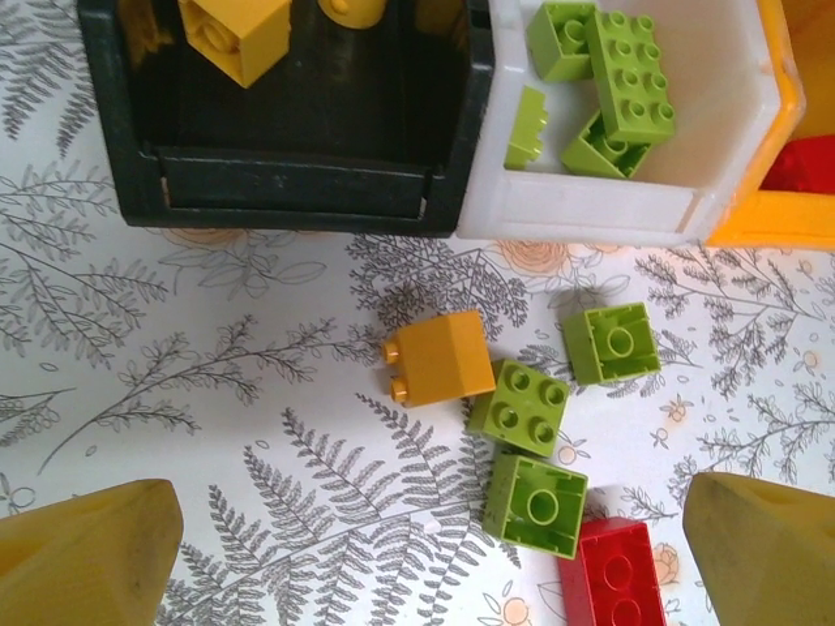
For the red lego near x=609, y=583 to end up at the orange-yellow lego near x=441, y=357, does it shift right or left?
left

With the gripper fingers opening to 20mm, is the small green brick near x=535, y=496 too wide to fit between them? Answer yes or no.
Yes

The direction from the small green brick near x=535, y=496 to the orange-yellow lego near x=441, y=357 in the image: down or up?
up

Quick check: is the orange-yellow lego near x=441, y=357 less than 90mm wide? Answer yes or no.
Yes

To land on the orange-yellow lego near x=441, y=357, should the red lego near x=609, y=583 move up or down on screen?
up

